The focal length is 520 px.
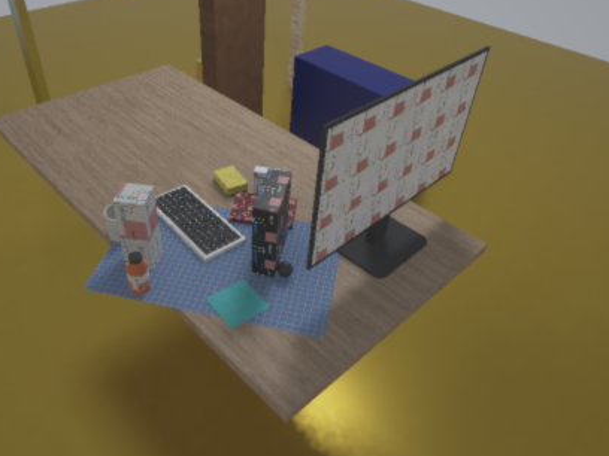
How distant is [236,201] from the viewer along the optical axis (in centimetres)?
147.4

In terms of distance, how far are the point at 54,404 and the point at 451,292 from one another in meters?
1.701

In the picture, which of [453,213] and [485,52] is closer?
[485,52]

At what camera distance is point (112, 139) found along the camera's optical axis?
5.601ft

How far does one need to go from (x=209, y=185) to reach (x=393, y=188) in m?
0.569

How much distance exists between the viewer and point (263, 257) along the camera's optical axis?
124.2 cm

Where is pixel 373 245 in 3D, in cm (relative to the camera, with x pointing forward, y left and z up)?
(138.7, -18.1, -4.5)

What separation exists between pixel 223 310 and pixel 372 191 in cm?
43.6

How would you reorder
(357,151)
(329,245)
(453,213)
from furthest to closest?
(453,213) → (329,245) → (357,151)

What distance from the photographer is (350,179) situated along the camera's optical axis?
109.4cm

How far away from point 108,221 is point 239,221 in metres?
0.345

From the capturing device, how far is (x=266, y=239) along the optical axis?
1204mm

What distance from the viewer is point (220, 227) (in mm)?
1383

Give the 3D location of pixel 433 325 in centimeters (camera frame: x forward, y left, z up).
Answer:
(225.0, -54.3, -41.3)

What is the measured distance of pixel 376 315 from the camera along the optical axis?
121.8 cm

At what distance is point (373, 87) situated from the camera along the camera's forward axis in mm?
2746

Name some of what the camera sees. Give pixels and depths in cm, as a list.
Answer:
- bottle [138, 274]: 115.8 cm
- sponge [230, 181]: 151.8 cm
- box [270, 222]: 117.0 cm

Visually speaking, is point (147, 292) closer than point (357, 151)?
No
